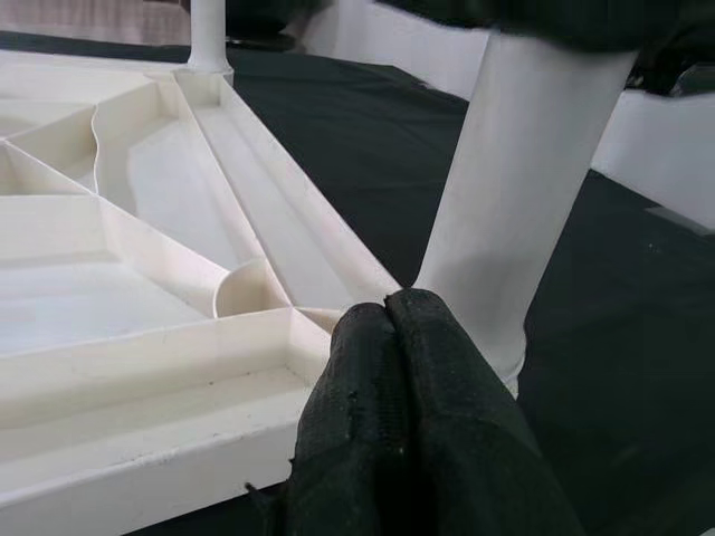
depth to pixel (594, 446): 212 mm
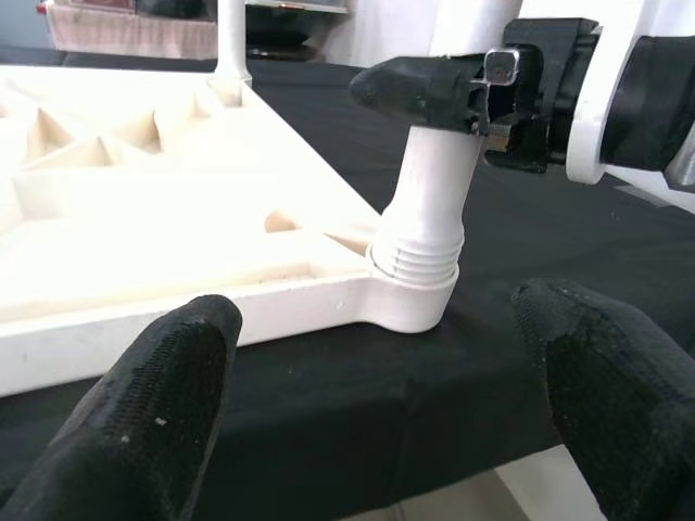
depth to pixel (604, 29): 162 mm
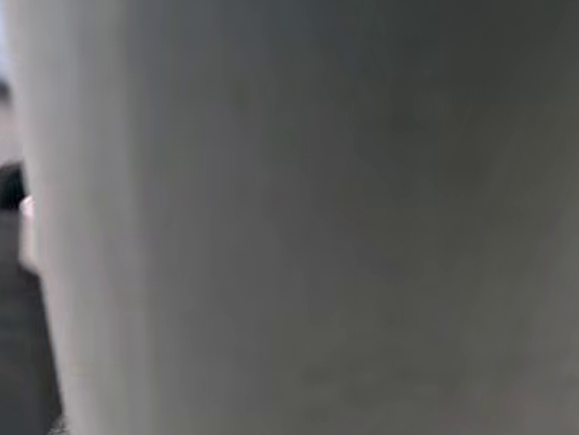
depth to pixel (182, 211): 48 mm
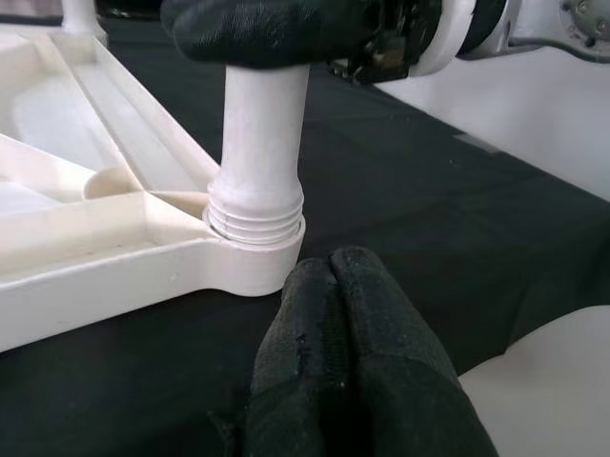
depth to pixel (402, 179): 411 mm
